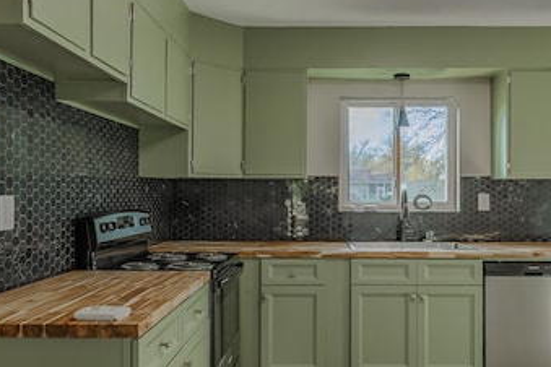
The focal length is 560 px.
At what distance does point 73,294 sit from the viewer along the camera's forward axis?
6.89 feet

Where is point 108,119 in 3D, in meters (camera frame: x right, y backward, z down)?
(-0.93, -3.24, -0.36)

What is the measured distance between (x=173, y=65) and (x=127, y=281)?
1.39 meters

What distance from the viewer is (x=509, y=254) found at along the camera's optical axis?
133 inches

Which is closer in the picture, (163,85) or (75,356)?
(75,356)

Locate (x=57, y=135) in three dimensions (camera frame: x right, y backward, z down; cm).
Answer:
(-97, -260, -21)

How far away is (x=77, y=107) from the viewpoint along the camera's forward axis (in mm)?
2805

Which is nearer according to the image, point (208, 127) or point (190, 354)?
point (190, 354)

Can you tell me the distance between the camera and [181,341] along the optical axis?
82.9 inches

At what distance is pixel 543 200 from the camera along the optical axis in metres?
3.96

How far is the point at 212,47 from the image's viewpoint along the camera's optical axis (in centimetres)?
377

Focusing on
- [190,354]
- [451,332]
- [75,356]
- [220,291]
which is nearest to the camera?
[75,356]

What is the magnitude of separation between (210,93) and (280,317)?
1.53 metres

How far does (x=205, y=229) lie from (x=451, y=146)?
6.24 ft

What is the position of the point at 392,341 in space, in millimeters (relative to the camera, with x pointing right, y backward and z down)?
(726, -3430, 978)

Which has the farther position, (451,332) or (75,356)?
(451,332)

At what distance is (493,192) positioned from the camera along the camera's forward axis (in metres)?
4.00

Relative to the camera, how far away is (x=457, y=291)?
3.39 metres

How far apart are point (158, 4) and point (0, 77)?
1.06m

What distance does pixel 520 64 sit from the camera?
3714mm

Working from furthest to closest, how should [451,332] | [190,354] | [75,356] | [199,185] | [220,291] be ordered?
1. [199,185]
2. [451,332]
3. [220,291]
4. [190,354]
5. [75,356]

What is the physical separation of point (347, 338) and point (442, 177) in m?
1.44

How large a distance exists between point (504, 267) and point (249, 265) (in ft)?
5.15
